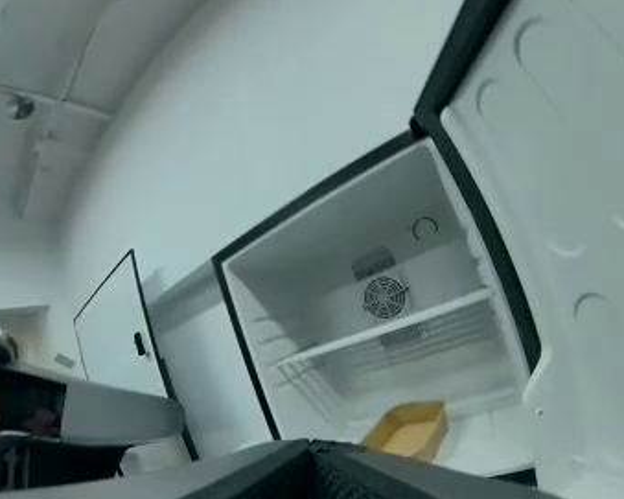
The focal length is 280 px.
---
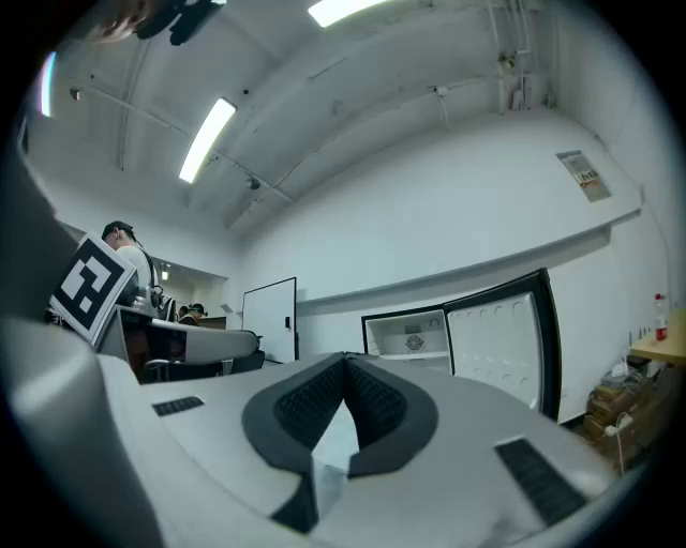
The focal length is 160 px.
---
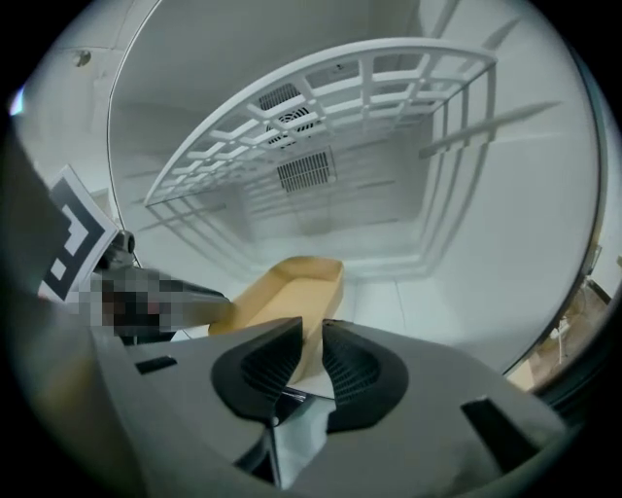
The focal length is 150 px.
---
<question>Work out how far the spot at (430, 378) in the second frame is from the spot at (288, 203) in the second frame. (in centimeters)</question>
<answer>Roughly 297.3 cm</answer>
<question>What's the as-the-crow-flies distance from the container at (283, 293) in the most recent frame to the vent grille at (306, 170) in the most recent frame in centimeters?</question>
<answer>Roughly 19.9 cm</answer>
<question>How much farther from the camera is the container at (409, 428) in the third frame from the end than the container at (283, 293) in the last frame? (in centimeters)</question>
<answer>20.2 cm</answer>
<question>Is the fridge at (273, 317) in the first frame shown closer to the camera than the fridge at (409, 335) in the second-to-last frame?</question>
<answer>Yes</answer>
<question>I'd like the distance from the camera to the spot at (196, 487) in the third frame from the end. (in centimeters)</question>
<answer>Roughly 5.5 cm</answer>
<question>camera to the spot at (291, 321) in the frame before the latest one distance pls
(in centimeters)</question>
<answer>Roughly 159.0 cm</answer>
